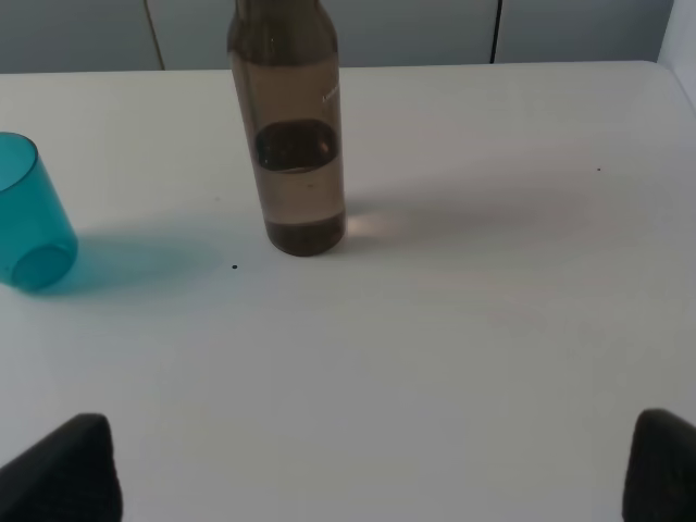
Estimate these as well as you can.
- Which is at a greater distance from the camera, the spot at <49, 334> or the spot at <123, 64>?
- My answer is the spot at <123, 64>.
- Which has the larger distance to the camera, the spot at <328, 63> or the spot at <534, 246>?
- The spot at <534, 246> is further.
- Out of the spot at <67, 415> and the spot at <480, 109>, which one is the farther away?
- Looks like the spot at <480, 109>.
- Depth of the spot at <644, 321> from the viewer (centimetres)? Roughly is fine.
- That's 44 cm.
